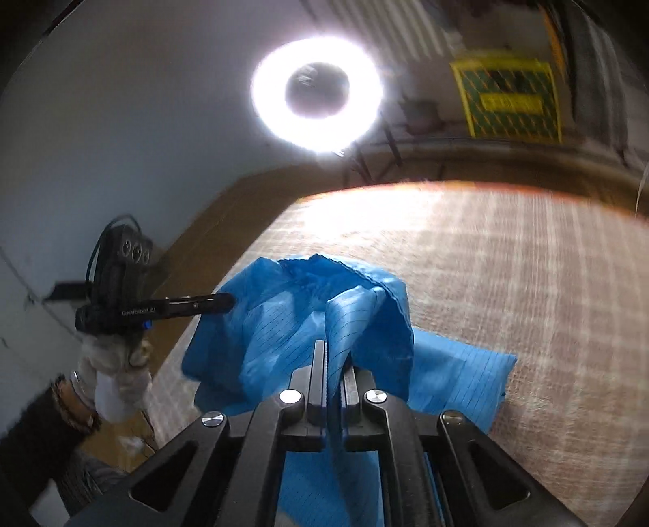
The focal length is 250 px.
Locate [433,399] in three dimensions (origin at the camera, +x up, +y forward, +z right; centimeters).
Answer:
(-8.2, 13.9, 7.1)

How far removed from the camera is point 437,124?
29.04 inches

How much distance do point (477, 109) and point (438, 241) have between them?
2.128ft

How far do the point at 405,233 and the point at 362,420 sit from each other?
0.869 ft

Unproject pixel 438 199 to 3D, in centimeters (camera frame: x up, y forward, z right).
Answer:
(11.2, 31.8, 16.1)

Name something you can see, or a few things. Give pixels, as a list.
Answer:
- ring light [316,93]
- garment [458,377]

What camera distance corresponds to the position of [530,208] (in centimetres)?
22.9

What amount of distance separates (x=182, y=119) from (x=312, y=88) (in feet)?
6.509

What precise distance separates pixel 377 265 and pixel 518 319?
0.167 m

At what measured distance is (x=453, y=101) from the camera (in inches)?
26.28

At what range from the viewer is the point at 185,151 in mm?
1773

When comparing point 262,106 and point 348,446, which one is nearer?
point 348,446

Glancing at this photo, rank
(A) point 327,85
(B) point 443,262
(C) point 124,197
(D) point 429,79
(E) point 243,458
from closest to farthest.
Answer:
(E) point 243,458
(B) point 443,262
(A) point 327,85
(D) point 429,79
(C) point 124,197

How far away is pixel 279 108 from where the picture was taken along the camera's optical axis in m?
0.456

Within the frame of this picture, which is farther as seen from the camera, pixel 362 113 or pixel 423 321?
pixel 362 113

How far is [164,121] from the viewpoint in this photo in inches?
59.07

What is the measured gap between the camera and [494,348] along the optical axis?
0.521 feet

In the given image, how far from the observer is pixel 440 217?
0.291 metres
